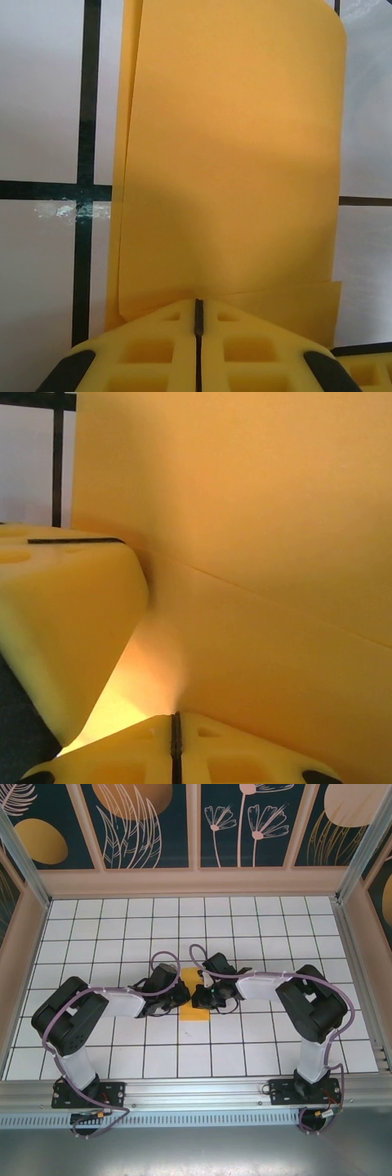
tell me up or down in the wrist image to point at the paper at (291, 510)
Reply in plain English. As shown by the wrist cam, the gripper reaches the paper at (291, 510) in aim by moving up.
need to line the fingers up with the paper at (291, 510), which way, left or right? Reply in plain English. Relative to the gripper, the paper at (291, 510) is on the right.
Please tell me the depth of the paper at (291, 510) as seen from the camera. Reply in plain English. The camera is separated from the paper at (291, 510) by 6.7 centimeters.
